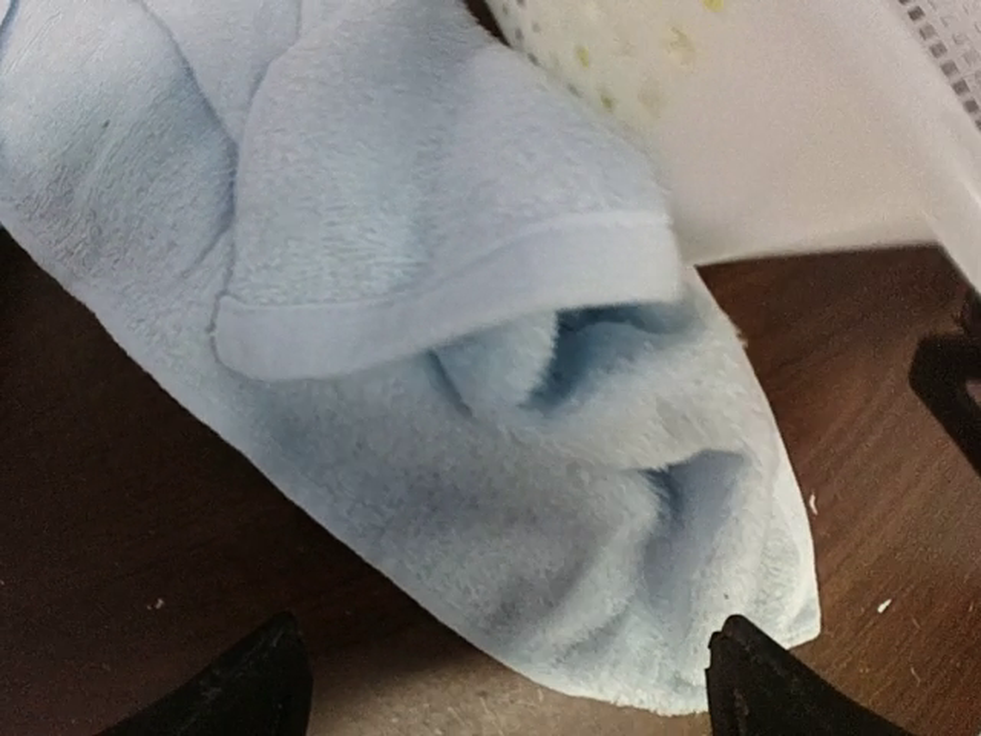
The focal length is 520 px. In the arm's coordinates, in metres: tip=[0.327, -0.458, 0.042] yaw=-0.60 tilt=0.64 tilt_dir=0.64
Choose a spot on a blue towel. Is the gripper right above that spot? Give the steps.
Blue towel: pixel (390, 261)
Spot straight below the gripper: (485, 618)
Error right in the image ~ -0.025 m
Error up in the image ~ 0.077 m
Image right, in the arm's axes = (cos(yaw), sin(yaw)) = (cos(-0.60), sin(-0.60)) = (0.825, -0.565)
Image up, in the arm's axes = (-sin(yaw), cos(yaw)) = (0.565, 0.825)
Move = error right * image right + error up * image up = -0.025 * (0.825, -0.565) + 0.077 * (0.565, 0.825) = (0.023, 0.078) m
New position = tip + move = (0.327, -0.458) + (0.023, 0.078) = (0.350, -0.380) m
Length of the move = sqrt(0.023**2 + 0.078**2) = 0.081 m
Lined up (within 0.02 m)? 0.081 >= 0.02, so no
